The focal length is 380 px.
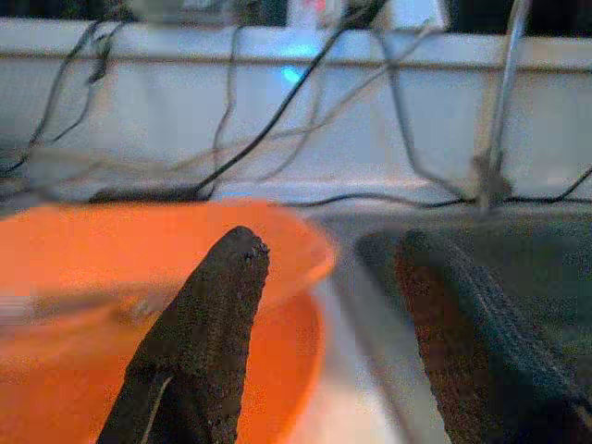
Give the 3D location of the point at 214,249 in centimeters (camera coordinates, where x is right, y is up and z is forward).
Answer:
(-2.0, -0.7, 8.9)

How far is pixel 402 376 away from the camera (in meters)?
0.182

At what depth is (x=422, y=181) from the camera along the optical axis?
0.550 metres

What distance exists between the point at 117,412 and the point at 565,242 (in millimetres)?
581

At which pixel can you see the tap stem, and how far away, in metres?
(499, 103), 0.485 metres

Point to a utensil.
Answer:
(65, 304)

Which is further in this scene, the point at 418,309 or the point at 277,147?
the point at 277,147

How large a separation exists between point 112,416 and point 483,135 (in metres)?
0.587

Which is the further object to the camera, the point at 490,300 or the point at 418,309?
the point at 418,309

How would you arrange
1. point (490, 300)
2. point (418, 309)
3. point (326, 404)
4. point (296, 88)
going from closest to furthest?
point (490, 300) → point (418, 309) → point (326, 404) → point (296, 88)

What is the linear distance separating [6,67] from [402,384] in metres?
0.575

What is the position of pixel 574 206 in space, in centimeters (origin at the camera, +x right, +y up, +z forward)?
(40.7, 2.2, 55.5)

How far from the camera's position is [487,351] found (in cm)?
6.2

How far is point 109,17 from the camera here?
0.460 meters

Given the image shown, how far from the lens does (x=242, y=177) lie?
1.730 ft

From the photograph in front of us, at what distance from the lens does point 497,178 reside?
478mm

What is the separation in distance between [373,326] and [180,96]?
0.404 m

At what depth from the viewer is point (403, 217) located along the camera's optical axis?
1.616 feet

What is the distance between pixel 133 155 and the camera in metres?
0.509
